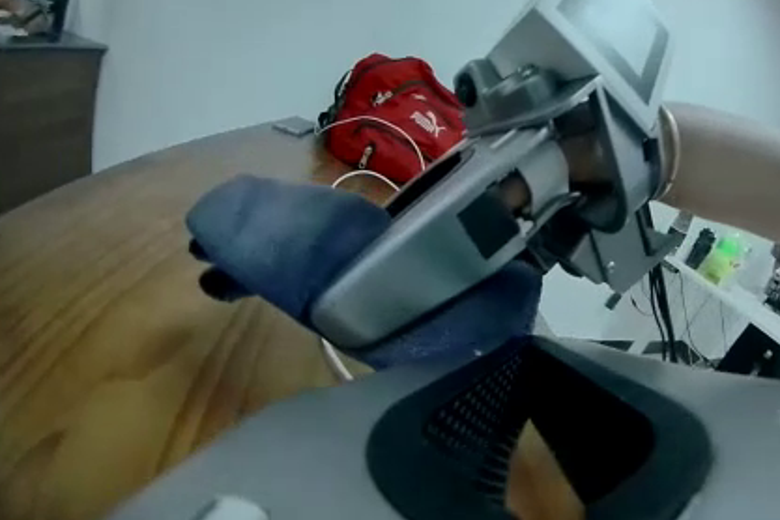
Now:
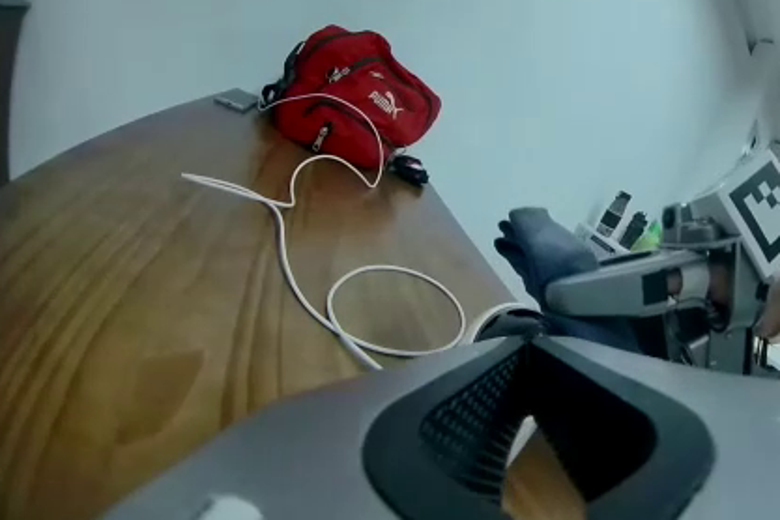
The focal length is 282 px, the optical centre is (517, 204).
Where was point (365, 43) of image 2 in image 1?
[407, 68]
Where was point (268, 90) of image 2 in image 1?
[323, 117]
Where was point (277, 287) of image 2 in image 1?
hidden
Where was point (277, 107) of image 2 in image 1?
[329, 131]
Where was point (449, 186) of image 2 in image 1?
hidden
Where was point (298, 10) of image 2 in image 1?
[347, 43]
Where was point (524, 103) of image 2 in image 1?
hidden
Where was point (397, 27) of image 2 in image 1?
[440, 51]
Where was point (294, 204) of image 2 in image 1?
hidden
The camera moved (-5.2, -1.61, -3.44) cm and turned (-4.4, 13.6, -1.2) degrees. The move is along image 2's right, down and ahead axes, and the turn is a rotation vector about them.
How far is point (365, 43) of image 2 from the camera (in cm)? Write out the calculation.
Same point in image 1: (407, 68)
Lens distortion: too large to triangulate
Depth ≈ 57.2 cm
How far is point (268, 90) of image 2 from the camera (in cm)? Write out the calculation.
Same point in image 1: (323, 117)
Lens distortion: too large to triangulate
Depth ≈ 55.1 cm
